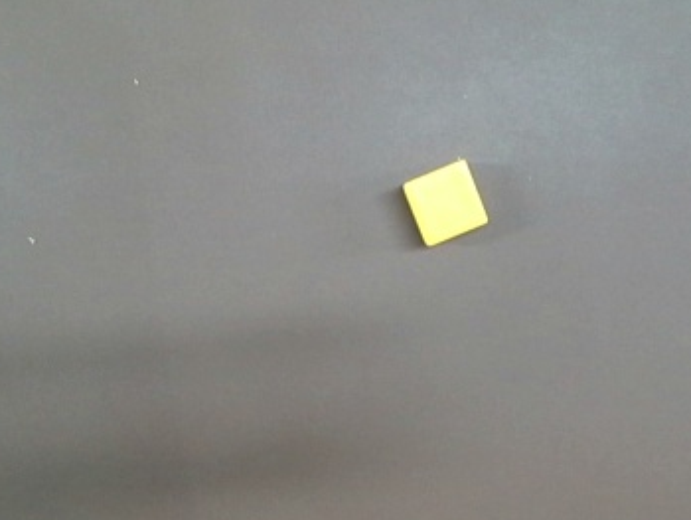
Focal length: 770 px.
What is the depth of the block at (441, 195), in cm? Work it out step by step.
Physical size ≈ 5.3 cm
Edges: (432, 170), (458, 238)
Size in the image = √((458 - 432)² + (238 - 170)²) = 73 px
Distance from the camera = focal length × physical size / size in the image = 770 × 5.3 / 73 = 55.9 cm
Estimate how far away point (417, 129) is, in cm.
59.5
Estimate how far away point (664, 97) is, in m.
0.59
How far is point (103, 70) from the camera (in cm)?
58.1
